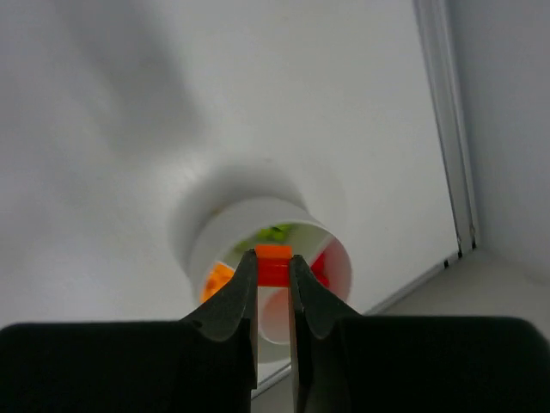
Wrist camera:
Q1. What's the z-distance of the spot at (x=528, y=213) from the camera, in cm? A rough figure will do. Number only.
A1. 45

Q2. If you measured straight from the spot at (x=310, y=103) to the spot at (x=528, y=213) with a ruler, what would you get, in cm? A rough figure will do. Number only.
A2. 34

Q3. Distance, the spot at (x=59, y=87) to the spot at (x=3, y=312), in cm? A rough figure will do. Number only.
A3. 21

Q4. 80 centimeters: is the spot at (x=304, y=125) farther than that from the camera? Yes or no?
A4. no

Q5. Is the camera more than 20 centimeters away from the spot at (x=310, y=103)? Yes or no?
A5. yes

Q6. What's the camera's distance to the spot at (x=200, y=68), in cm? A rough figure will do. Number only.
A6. 30

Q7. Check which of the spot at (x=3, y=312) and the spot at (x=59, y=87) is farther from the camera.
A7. spot at (x=3, y=312)

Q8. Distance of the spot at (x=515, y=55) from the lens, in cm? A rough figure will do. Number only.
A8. 36

